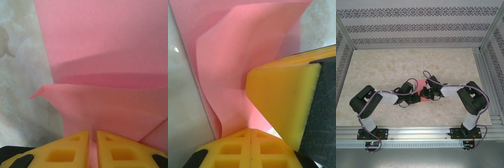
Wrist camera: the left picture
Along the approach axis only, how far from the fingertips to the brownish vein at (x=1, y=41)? Looks like 7.2 centimetres.
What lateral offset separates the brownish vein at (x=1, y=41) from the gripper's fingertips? Best guess: 8.1 centimetres left.
